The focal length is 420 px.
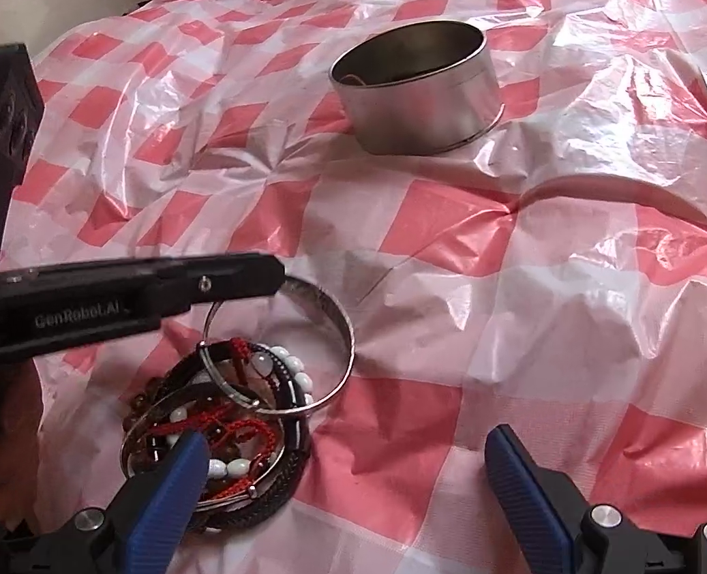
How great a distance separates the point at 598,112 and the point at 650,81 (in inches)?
2.22

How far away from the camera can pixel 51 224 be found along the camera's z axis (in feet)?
1.079

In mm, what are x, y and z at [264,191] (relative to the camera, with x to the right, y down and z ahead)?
(-58, -64, 269)

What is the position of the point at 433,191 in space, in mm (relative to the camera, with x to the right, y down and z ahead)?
(39, -47, 199)

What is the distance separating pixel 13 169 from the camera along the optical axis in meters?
0.123

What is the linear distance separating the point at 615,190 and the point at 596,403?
0.109 m

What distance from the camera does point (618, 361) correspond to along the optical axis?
0.103 metres

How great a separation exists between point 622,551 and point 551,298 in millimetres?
90

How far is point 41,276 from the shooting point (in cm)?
9.8

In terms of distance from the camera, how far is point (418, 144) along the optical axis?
22.4 centimetres

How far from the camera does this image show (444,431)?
12.4 centimetres

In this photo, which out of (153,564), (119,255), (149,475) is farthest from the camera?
(119,255)

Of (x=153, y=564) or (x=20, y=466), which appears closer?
(x=153, y=564)

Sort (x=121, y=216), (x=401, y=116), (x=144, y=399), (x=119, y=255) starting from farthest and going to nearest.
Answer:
(x=121, y=216), (x=119, y=255), (x=401, y=116), (x=144, y=399)

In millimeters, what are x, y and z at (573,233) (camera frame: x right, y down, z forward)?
(90, -24, 155)

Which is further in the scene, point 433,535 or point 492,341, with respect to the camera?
point 492,341

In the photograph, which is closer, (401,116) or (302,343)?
(302,343)

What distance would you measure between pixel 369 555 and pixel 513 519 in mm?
47

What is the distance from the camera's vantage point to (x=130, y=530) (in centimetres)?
6.5

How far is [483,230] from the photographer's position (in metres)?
0.179

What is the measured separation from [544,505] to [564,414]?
0.038 m

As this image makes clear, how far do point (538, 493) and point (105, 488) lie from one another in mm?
186

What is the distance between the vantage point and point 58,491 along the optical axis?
0.169 m
